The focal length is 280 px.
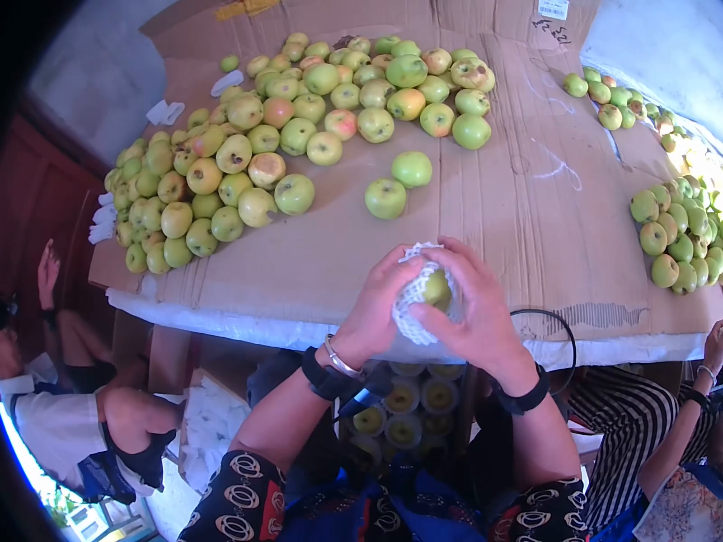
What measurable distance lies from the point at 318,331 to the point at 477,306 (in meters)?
0.231

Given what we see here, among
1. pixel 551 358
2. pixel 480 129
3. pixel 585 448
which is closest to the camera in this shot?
pixel 551 358

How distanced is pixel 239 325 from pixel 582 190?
2.059ft

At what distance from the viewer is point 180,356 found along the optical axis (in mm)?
690

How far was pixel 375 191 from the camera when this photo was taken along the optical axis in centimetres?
36.7

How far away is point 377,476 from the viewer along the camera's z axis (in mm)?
366

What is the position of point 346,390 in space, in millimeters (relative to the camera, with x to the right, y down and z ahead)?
(-19, 126, 277)

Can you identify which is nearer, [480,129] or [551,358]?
[551,358]

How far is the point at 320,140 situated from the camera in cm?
39.6

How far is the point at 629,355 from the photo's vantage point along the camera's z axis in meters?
0.281

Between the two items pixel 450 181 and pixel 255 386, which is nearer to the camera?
pixel 255 386

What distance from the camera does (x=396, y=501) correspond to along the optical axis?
0.715ft

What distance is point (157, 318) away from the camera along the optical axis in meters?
0.440

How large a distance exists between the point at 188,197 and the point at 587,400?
0.893 meters

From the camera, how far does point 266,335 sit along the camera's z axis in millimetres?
392

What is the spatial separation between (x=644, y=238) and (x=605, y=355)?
239mm

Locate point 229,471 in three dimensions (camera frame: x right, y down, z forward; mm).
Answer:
(-154, 210, 216)

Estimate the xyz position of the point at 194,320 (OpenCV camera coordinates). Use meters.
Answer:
(-0.295, 0.082, 0.415)

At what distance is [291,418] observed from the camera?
25.9 centimetres

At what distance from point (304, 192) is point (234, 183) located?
0.125 metres

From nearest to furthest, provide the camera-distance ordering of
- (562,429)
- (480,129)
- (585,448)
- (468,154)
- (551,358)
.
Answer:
(562,429), (551,358), (480,129), (468,154), (585,448)

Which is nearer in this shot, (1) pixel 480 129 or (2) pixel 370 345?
(2) pixel 370 345

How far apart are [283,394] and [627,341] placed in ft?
1.704
